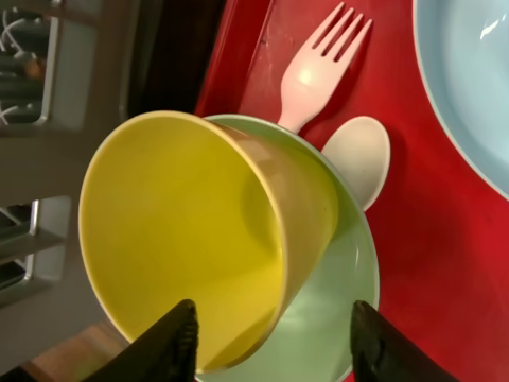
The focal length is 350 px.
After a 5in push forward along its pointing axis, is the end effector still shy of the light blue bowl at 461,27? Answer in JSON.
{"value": false}
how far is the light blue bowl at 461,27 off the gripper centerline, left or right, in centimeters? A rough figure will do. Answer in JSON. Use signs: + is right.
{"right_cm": 7}
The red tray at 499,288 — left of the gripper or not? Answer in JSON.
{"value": false}
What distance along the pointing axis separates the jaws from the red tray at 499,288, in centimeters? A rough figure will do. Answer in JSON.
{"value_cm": 5}
